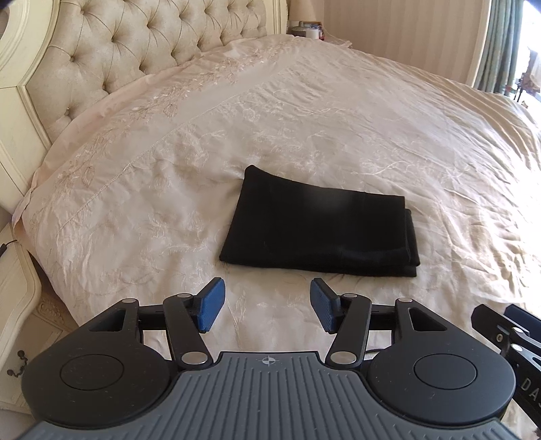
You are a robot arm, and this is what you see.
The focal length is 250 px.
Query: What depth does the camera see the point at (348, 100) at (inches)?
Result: 28.4 in.
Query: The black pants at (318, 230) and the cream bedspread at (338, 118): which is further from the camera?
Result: The cream bedspread.
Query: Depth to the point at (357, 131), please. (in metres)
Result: 0.598 m.
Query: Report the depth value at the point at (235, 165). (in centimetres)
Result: 51.5 cm.
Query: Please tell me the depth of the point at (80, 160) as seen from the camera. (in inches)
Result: 18.6 in.
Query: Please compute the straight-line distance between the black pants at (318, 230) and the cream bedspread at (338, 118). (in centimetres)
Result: 41.3 cm.
